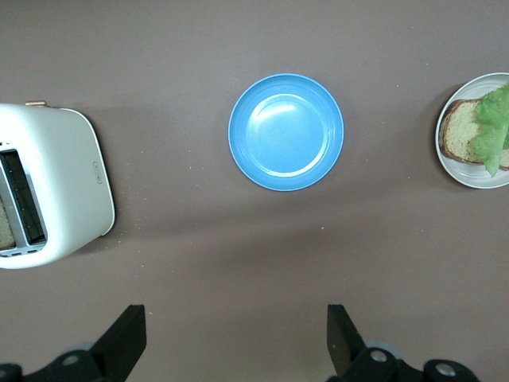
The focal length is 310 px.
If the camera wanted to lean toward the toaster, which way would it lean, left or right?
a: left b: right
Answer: a
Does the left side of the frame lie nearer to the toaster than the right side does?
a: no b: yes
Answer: b
